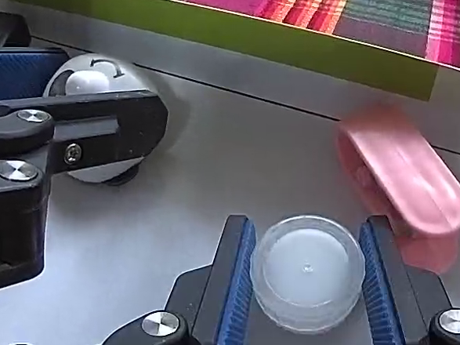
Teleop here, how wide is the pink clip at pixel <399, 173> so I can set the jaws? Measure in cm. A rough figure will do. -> I'd say 2 centimeters.
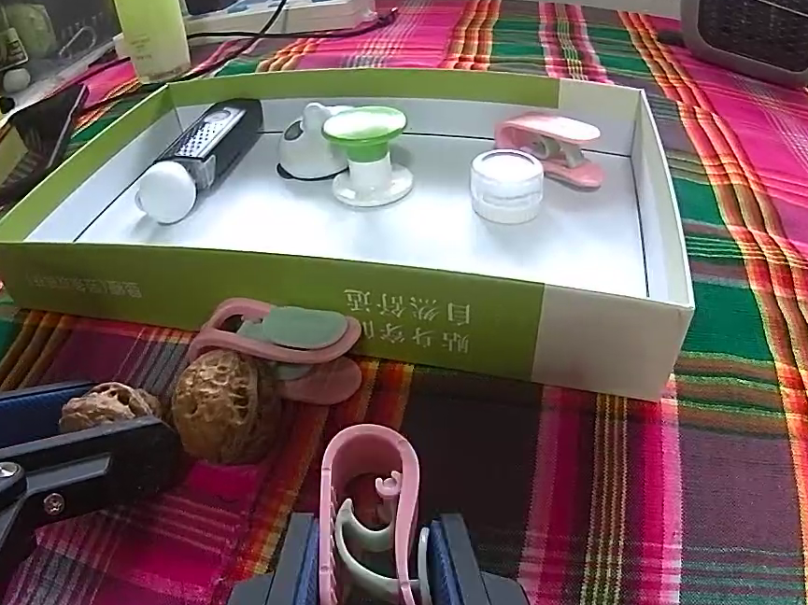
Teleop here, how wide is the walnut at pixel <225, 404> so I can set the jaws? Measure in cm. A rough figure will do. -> I'd say 3 centimeters.
